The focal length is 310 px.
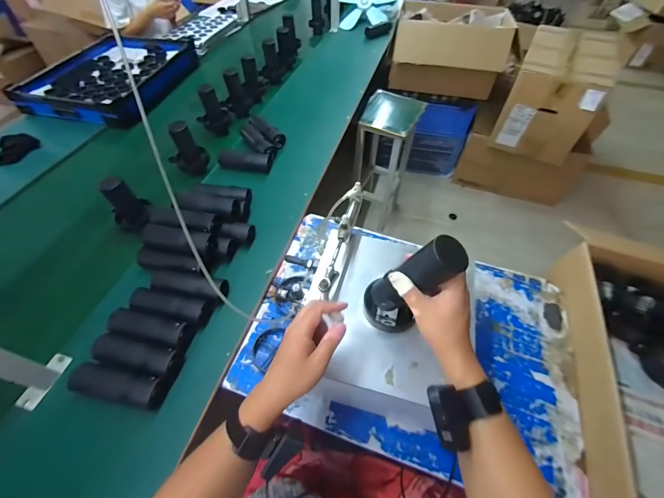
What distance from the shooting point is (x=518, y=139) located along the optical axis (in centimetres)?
158.8

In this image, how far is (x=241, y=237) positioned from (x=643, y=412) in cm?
94.6

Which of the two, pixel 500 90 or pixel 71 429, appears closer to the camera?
pixel 71 429

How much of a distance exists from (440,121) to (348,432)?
1.772 m

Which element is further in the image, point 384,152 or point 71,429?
point 384,152

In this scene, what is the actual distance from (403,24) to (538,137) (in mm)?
869

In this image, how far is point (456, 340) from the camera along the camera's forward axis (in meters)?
0.396

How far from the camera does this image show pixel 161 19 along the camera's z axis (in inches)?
66.68

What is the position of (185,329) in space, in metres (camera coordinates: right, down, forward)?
(-0.299, 0.164, 0.635)

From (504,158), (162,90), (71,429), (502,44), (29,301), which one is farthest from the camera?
(504,158)

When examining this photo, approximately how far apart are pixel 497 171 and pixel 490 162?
0.236ft

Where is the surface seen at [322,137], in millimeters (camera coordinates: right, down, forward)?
(-34, -404, 1127)

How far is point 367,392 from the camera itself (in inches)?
24.80

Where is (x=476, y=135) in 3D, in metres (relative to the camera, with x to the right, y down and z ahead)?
(0.862, -0.678, 1.857)

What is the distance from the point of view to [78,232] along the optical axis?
0.808 metres

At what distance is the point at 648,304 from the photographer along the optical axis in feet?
2.396

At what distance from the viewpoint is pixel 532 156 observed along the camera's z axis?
156.3 centimetres

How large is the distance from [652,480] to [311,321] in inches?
27.27

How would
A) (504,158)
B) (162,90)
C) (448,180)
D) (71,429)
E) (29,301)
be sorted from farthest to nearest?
(448,180), (504,158), (162,90), (29,301), (71,429)

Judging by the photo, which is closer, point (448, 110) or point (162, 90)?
point (162, 90)

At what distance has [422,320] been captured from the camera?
0.413 metres

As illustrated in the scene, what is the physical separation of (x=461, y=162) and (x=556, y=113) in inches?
23.20

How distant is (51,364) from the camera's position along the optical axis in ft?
2.063
